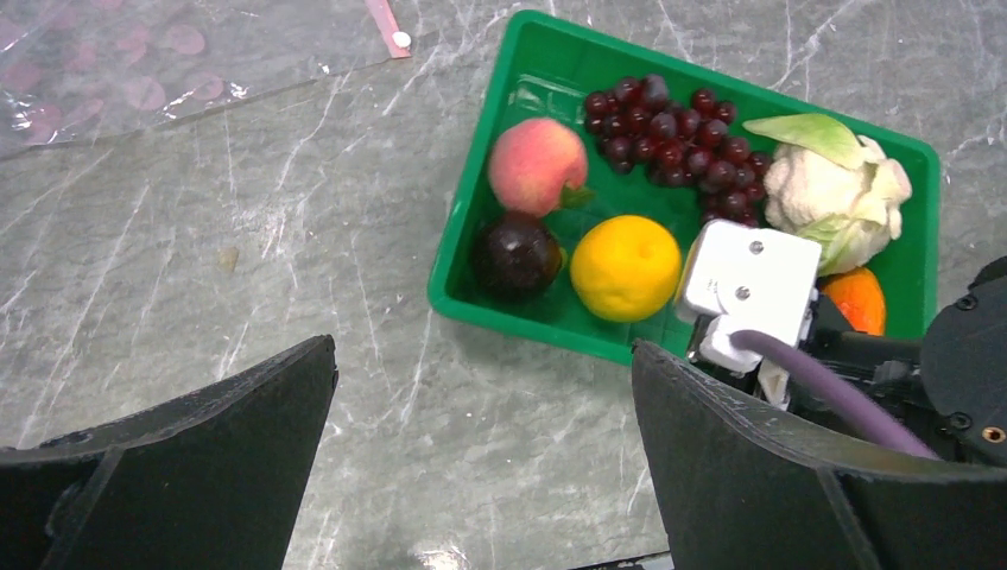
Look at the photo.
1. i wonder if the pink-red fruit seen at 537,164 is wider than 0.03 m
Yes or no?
yes
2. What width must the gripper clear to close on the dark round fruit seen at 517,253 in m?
0.060 m
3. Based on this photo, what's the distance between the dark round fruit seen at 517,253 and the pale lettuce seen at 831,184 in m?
0.228 m
